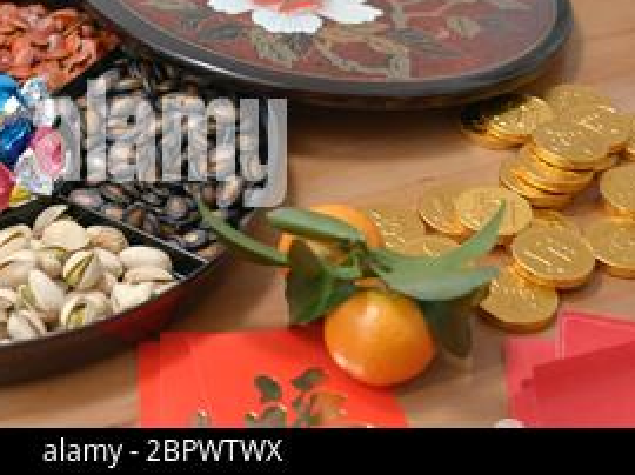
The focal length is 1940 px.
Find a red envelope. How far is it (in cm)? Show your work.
Pixel: (283, 365)
Edges: (165, 337), (403, 412)
Apparent span = √((403 - 165)² + (412 - 337)²) = 250 px
True span ≈ 10.8 cm
Depth = focal length · true span / apparent span = 1940 · 10.8 / 250 = 83.8 cm
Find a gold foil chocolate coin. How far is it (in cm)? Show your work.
Pixel: (553, 257)
Edges: (511, 245), (593, 269)
Apparent span = √((593 - 511)² + (269 - 245)²) = 85 px
True span ≈ 3.9 cm
Depth = focal length · true span / apparent span = 1940 · 3.9 / 85 = 89.0 cm
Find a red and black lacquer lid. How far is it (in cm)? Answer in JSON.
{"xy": [335, 10], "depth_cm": 102.8}
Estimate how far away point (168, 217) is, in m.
0.890
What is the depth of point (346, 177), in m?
0.956
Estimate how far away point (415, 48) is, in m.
0.992
